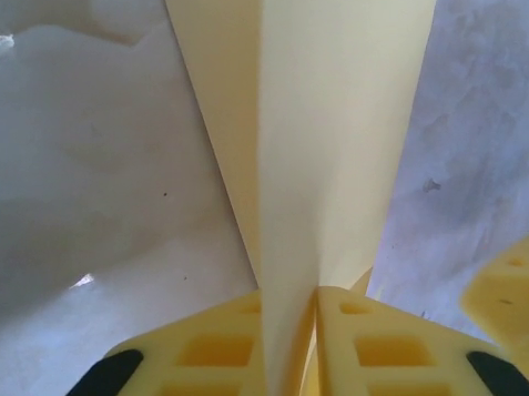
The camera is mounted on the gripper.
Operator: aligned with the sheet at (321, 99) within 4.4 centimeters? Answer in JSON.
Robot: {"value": true}
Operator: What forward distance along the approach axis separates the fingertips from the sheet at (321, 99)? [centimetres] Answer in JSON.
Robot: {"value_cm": 5.0}
